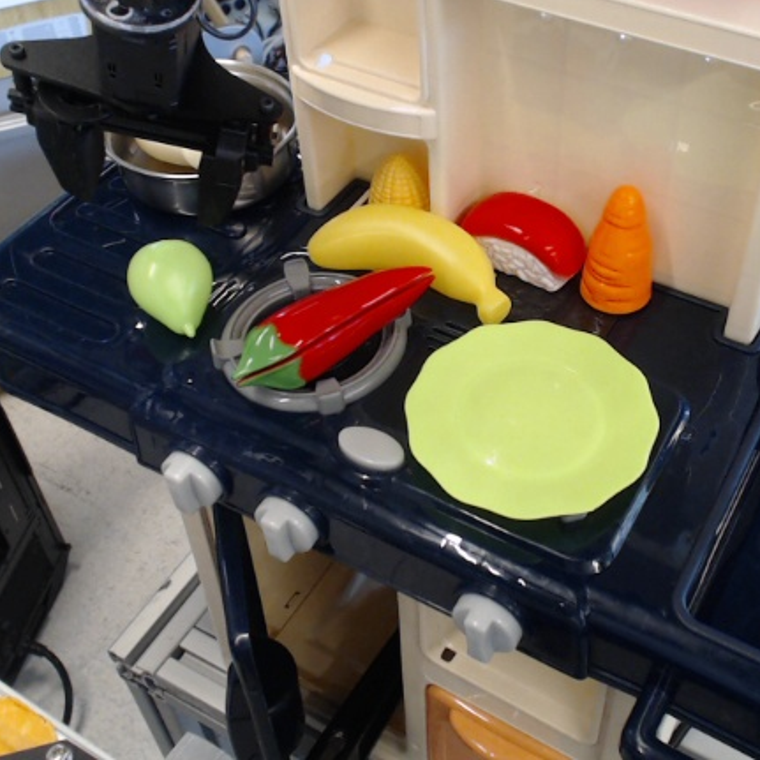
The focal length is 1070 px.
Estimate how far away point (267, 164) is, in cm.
43.1
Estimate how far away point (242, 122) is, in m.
0.41
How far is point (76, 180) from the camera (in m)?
0.44
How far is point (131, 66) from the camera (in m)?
0.38
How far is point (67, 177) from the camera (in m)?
0.43
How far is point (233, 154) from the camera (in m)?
0.41
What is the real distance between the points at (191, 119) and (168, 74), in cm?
3.9
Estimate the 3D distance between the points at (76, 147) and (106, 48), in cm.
6.2
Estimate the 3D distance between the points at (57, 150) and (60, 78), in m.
0.04
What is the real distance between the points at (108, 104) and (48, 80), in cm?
2.6
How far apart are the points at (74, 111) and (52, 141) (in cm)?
1.5
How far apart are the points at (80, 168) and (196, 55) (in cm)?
6.9
